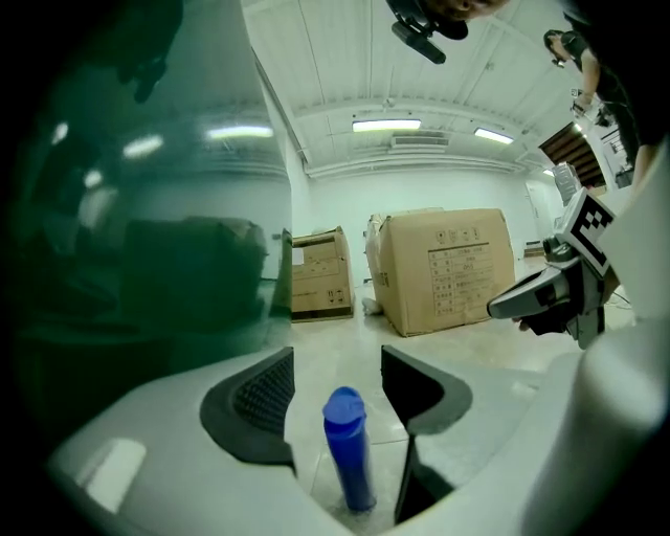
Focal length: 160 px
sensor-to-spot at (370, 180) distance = 321.3 cm
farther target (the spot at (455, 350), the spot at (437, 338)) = The spot at (437, 338)
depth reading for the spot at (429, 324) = 51.5 cm
